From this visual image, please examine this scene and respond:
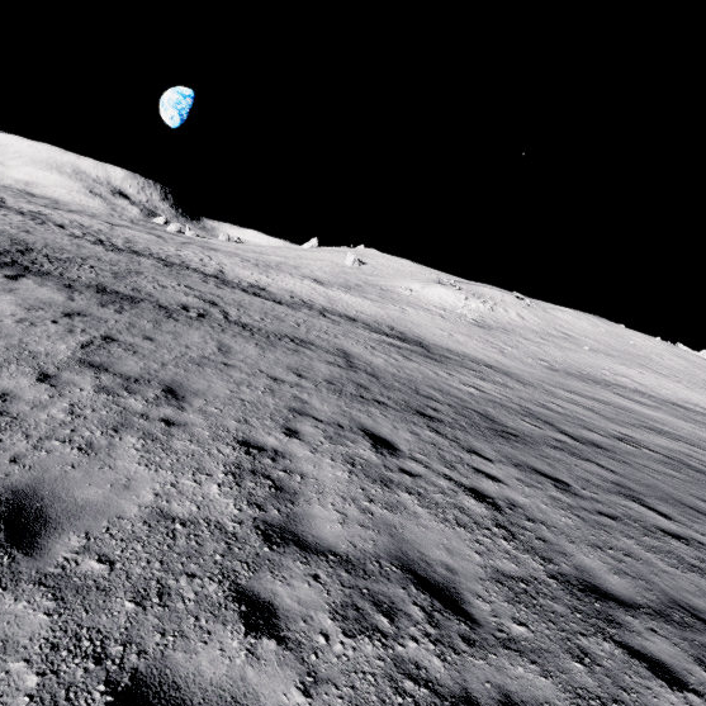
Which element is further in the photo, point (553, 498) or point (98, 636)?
point (553, 498)

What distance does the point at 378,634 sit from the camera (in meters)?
3.66

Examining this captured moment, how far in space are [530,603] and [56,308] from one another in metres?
12.8

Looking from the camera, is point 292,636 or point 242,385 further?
point 242,385

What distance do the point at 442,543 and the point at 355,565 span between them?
4.87 feet

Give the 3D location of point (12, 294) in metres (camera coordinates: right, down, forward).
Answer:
(-9.31, -1.60, 11.51)

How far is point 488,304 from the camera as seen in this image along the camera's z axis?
5169cm

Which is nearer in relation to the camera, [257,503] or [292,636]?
[292,636]

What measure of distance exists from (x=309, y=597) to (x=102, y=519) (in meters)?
2.25

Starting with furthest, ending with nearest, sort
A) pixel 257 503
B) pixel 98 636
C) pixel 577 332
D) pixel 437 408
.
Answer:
pixel 577 332 → pixel 437 408 → pixel 257 503 → pixel 98 636

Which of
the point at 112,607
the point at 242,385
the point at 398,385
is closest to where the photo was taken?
the point at 112,607

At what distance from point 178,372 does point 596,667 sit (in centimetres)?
857

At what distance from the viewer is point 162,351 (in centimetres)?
1029

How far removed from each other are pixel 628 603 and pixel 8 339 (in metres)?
11.4

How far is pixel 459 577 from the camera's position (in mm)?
4791

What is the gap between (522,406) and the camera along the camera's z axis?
1642 centimetres

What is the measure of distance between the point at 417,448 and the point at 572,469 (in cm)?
454

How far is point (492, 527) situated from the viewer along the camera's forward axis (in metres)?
6.14

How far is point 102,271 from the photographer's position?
63.8 ft

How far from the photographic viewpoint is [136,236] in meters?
48.8

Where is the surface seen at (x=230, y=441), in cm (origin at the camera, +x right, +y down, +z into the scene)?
(-195, 142, 661)

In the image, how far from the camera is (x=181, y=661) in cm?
300

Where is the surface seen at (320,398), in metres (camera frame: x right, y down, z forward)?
(-0.79, 1.13, 10.09)
